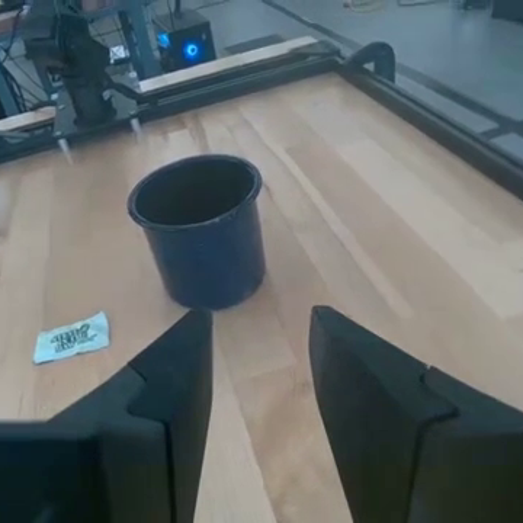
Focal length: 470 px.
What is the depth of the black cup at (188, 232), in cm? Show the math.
True size ≈ 8.5 cm
Edges: (145, 234), (260, 230)
Size in pixels = √((260 − 145)² + (234 − 230)²) = 115 px
Depth = focal length × true size / size in pixels = 470 × 8.5 / 115 = 34.7 cm
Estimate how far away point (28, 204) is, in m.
0.573
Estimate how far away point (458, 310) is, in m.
0.333
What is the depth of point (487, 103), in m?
2.387
